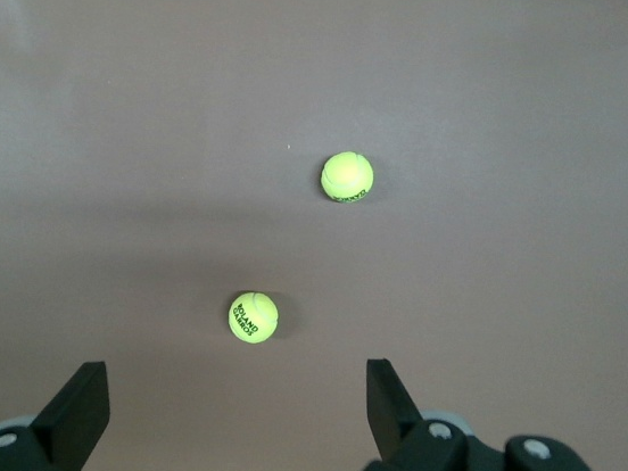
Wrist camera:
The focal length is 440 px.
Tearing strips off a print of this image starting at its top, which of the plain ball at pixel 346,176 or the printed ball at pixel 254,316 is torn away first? the plain ball
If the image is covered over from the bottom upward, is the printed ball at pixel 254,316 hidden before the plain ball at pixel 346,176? yes
